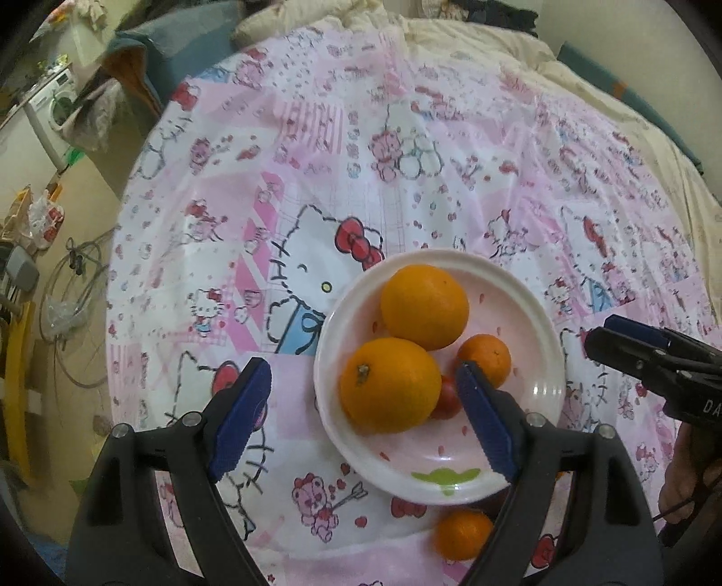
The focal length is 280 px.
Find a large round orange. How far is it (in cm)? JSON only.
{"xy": [424, 306], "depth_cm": 17.7}
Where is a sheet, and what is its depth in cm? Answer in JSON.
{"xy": [332, 135], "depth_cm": 29.5}
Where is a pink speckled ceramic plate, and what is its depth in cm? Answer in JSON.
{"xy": [437, 462], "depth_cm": 16.8}
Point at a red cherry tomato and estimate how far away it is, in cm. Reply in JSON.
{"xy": [447, 408], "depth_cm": 17.5}
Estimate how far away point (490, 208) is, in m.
0.272
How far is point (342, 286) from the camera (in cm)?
22.3
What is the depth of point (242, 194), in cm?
23.1
